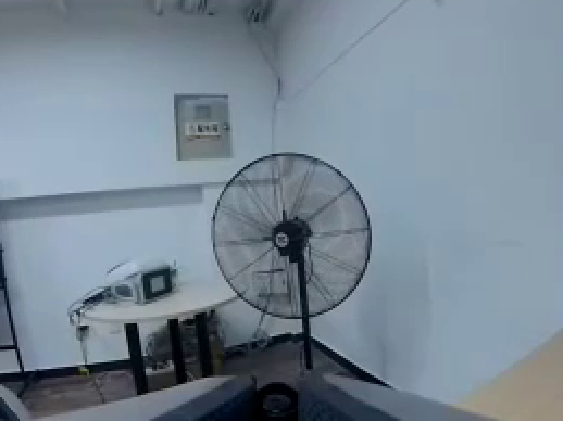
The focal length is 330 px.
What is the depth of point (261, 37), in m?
2.96
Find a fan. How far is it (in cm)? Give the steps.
Location: (292, 233)
Opposite edges: (234, 175), (346, 293)
Span in the image = sqrt((346 - 234)**2 + (293 - 175)**2) = 163 px
Real span ~ 78.3 cm
Distance = focal length * real span / span in the image = 330 * 78.3 / 163 = 158.5 cm
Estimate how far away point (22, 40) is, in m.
2.20
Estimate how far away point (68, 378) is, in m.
2.24
